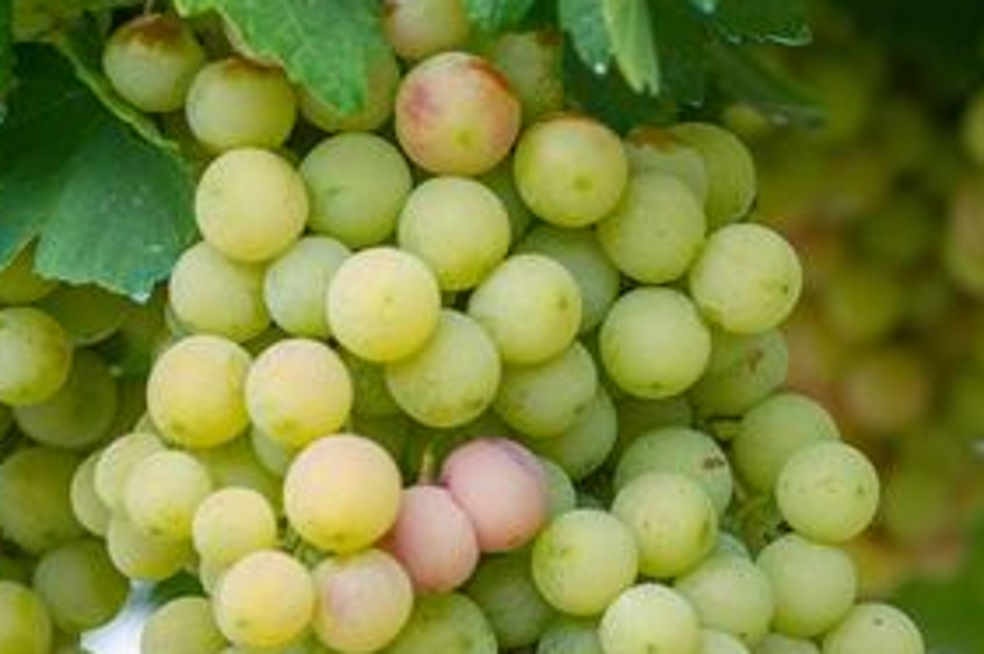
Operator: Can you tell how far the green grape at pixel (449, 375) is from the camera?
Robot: The camera is 66.3 cm from the green grape at pixel (449, 375).
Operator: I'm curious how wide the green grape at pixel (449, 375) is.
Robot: Best guess: 1.7 cm.
